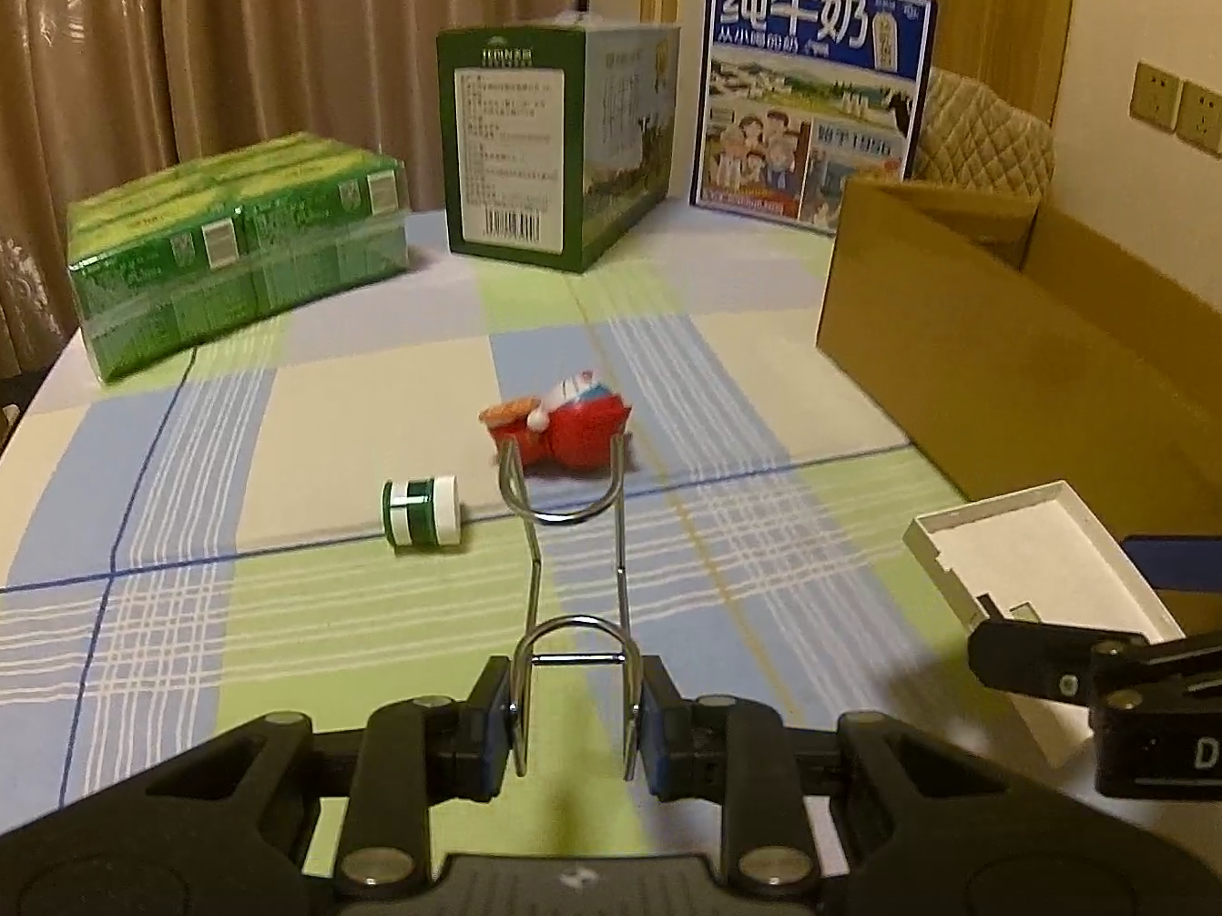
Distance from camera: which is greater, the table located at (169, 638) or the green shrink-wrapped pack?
The green shrink-wrapped pack.

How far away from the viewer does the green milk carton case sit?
466mm.

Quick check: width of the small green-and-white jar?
36mm.

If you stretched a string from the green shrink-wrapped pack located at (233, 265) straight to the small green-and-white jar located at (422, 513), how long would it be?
279mm.

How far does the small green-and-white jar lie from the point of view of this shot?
291mm.

